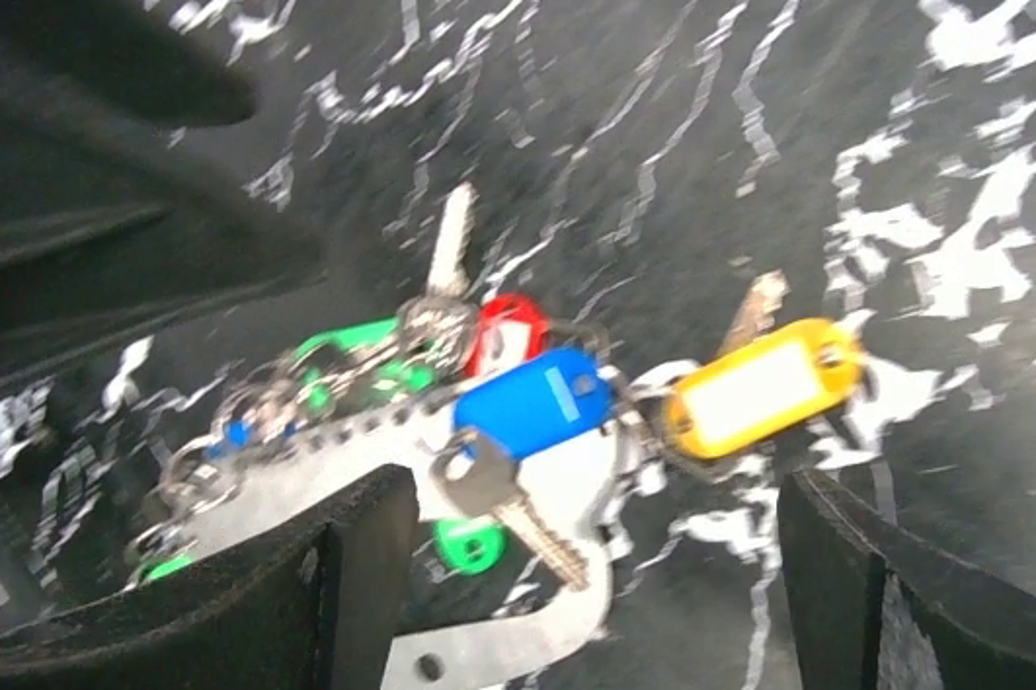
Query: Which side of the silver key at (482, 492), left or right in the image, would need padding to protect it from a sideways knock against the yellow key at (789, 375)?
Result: right
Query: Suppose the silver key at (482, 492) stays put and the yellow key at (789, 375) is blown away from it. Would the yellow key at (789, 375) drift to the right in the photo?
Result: yes
